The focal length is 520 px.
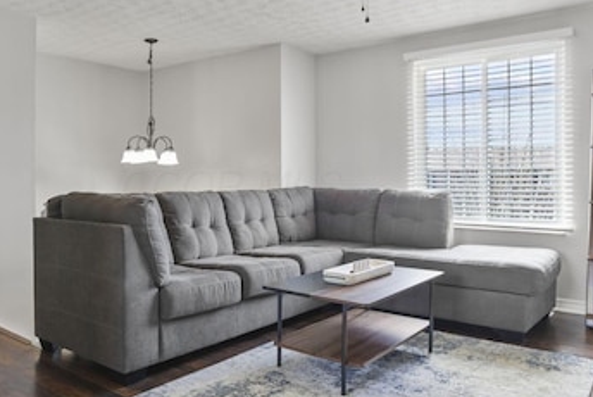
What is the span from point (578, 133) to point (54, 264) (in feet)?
13.0

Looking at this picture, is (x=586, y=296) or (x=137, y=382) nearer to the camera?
(x=137, y=382)

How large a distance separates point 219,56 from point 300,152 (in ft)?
4.64

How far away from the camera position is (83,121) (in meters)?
5.82

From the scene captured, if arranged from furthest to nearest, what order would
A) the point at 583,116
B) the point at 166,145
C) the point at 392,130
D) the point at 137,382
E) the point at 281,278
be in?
the point at 166,145, the point at 392,130, the point at 583,116, the point at 281,278, the point at 137,382

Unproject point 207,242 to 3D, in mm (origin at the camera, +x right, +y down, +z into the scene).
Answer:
(-648, 312, 3689)

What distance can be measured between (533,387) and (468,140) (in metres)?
2.53

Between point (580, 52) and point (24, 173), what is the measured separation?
14.6ft

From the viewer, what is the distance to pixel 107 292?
2.61 metres

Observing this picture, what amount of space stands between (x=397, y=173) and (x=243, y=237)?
72.3 inches

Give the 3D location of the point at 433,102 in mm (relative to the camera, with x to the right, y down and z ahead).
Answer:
(1231, -888, 4992)

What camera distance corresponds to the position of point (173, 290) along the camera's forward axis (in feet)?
8.94

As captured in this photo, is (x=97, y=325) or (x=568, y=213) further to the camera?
(x=568, y=213)

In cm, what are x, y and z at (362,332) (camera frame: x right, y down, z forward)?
(36, 76, 308)

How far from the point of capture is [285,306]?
368 cm

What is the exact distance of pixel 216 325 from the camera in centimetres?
306

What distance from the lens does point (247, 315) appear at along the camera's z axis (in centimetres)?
328

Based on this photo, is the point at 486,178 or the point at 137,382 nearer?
the point at 137,382

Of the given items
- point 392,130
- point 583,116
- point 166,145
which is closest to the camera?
point 583,116

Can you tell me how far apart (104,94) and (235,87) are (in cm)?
171

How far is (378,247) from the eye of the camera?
179 inches

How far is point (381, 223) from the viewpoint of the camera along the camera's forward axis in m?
4.74

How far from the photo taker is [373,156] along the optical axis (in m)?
5.33
